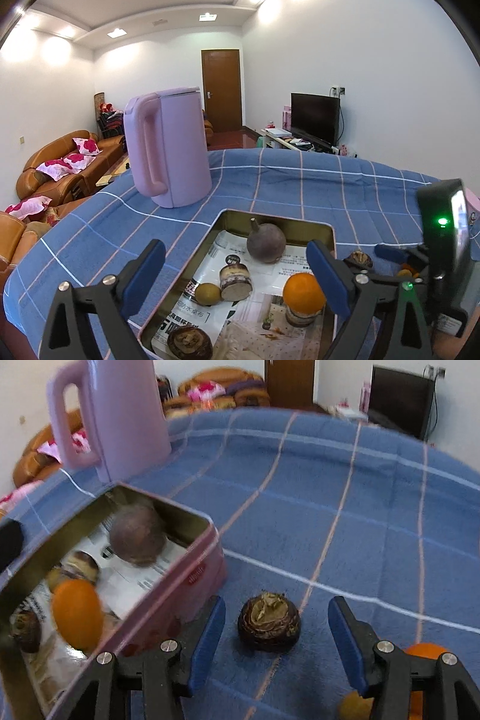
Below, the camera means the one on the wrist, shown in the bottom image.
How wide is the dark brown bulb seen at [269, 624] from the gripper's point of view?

4 centimeters

